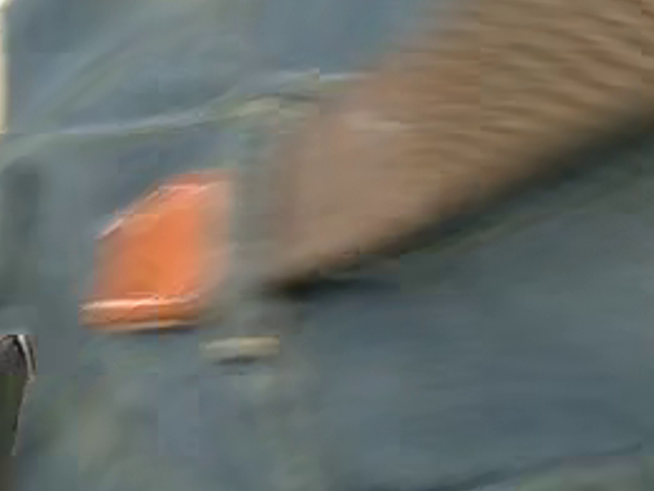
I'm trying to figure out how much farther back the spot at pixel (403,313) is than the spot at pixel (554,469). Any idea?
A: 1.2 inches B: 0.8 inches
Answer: A
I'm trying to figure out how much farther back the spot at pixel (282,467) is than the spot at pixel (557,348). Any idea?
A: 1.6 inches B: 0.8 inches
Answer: A
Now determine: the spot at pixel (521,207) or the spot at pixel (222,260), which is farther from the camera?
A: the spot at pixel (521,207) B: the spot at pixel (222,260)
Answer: B
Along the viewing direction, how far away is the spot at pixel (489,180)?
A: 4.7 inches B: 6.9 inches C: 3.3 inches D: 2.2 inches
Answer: B
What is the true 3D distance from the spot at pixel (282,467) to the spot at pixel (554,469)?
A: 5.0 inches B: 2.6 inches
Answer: B
